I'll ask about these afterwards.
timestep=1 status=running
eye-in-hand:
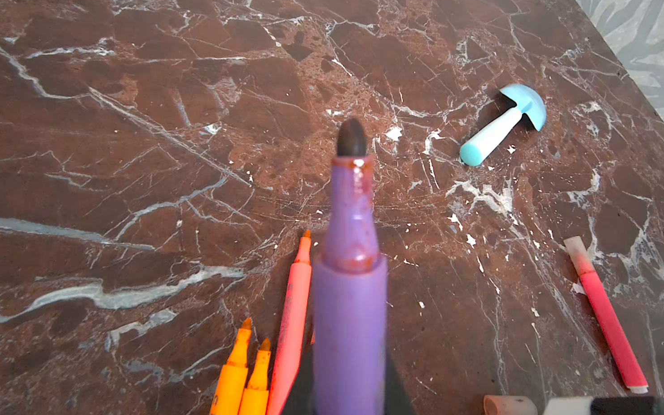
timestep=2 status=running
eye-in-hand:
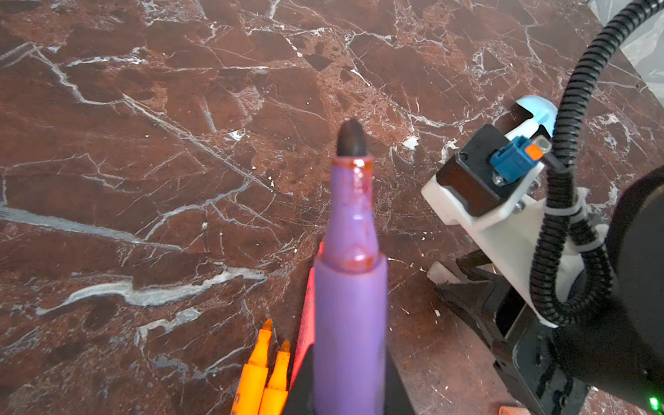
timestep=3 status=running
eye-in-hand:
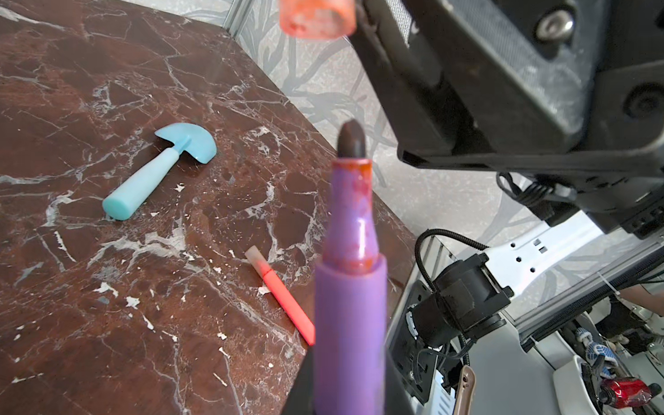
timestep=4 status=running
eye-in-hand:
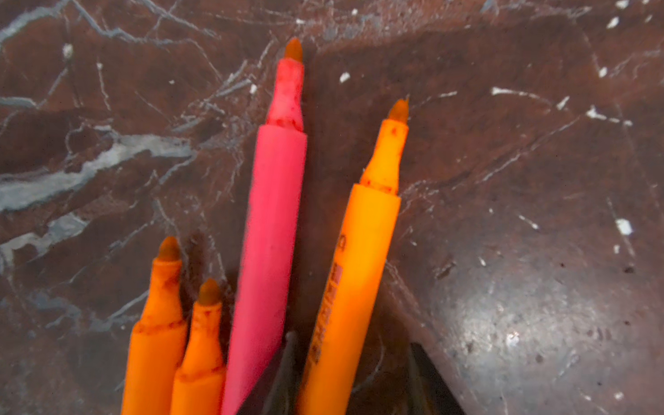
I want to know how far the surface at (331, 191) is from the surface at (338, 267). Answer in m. 0.024 m
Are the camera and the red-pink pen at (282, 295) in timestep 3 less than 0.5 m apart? yes
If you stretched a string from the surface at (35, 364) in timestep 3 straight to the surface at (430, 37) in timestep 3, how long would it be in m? 0.301 m
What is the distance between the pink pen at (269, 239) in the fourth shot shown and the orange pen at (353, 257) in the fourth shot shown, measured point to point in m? 0.025 m
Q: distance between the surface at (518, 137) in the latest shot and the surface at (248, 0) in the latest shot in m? 0.098 m
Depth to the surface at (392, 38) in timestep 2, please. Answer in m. 0.374 m
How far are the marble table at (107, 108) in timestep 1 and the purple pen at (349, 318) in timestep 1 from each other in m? 0.267 m
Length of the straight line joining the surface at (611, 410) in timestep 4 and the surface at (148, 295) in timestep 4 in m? 0.154 m
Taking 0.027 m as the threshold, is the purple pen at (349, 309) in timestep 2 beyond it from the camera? yes
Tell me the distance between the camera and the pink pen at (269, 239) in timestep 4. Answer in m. 0.090 m
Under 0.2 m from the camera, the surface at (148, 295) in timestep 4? yes
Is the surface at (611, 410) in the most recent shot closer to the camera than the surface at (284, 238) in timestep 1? yes
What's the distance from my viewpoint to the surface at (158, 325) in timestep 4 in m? 0.098 m
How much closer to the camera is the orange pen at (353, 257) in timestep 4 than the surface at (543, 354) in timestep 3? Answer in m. 0.593 m
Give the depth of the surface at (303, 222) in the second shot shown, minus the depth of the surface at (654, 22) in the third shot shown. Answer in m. 0.182 m
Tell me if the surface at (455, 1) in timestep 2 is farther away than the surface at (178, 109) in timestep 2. yes
